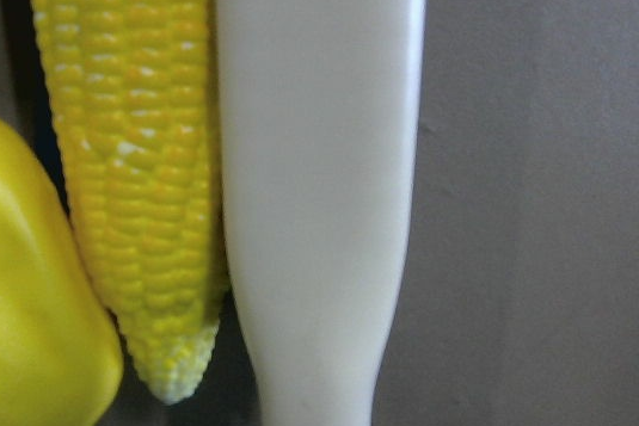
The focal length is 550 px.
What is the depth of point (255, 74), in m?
0.11
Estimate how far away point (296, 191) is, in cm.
11.3
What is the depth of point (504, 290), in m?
0.18
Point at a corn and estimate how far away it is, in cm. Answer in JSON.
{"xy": [120, 1], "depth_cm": 10.8}
